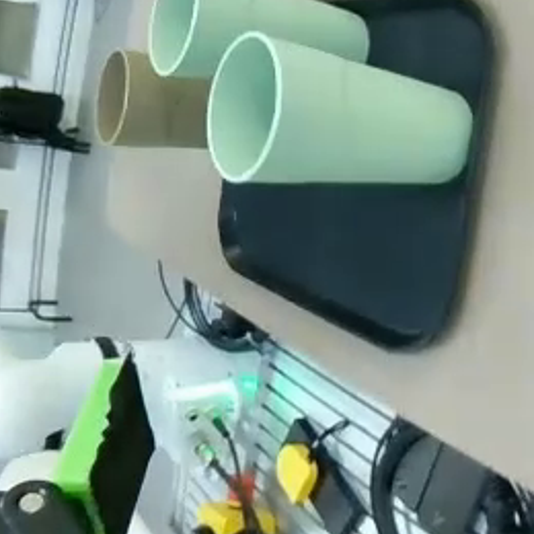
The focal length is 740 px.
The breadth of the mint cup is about 0.074 meters.
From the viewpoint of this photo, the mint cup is 0.412 meters away.
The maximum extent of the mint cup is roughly 0.172 meters.
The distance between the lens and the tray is 0.564 meters.
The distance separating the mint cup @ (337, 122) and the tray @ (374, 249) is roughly 0.177 meters.
